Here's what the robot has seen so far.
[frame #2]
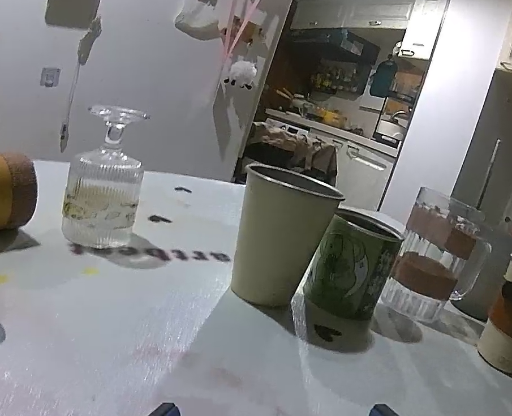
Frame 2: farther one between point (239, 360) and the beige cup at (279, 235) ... The beige cup at (279, 235)
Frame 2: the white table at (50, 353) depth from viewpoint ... 8 inches
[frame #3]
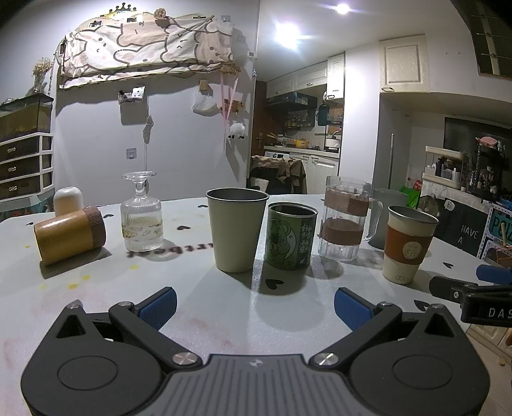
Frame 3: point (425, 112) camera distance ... 58 inches
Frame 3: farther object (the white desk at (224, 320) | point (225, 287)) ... Point (225, 287)
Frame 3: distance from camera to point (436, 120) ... 56 inches
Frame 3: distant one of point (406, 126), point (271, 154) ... Point (271, 154)
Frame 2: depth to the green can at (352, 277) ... 14 inches
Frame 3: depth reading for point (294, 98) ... 105 inches
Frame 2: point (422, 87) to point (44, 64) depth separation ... 40 inches
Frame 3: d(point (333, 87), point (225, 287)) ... 92 inches
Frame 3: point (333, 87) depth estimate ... 75 inches
